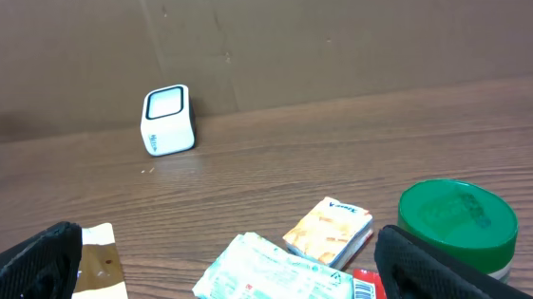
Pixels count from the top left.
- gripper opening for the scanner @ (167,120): 0.092 m
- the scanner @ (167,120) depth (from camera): 0.540 m
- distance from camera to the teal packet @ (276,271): 0.262 m
